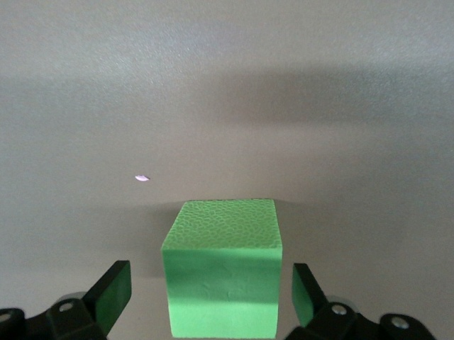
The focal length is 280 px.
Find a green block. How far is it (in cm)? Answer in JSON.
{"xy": [221, 249], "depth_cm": 12.9}
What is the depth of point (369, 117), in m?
0.166
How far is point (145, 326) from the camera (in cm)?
22.6
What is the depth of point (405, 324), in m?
0.093
